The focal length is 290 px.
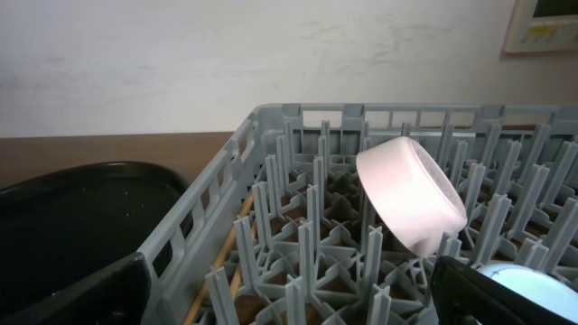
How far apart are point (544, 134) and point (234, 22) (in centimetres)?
52.2

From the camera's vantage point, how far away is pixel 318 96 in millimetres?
604

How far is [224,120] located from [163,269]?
441 mm

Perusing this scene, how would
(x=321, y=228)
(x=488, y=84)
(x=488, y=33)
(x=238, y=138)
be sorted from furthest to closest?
(x=488, y=84) > (x=488, y=33) > (x=238, y=138) > (x=321, y=228)

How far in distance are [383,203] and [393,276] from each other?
0.082 metres

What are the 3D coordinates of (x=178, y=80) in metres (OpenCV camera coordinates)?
(-0.225, -0.168, 0.609)

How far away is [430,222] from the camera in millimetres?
237

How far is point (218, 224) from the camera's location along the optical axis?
0.302m

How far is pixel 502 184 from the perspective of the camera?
1.216 ft

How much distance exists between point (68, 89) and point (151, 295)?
62.6cm

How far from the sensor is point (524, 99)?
582mm

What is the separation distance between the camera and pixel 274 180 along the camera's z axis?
355 mm

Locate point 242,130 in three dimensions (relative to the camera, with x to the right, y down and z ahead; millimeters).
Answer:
(-58, -41, 389)

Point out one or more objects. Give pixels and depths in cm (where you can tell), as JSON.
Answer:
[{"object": "white bowl", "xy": [411, 195], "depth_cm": 24.3}, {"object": "dishwasher rack", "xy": [270, 117], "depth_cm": 47.5}, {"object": "light-blue cup", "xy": [533, 280]}, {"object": "chopsticks", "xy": [222, 253], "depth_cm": 30.5}]

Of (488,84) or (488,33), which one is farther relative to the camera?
(488,84)

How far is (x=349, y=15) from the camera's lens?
0.532 m

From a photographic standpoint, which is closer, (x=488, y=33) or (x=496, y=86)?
(x=488, y=33)

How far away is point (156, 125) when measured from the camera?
0.662 m
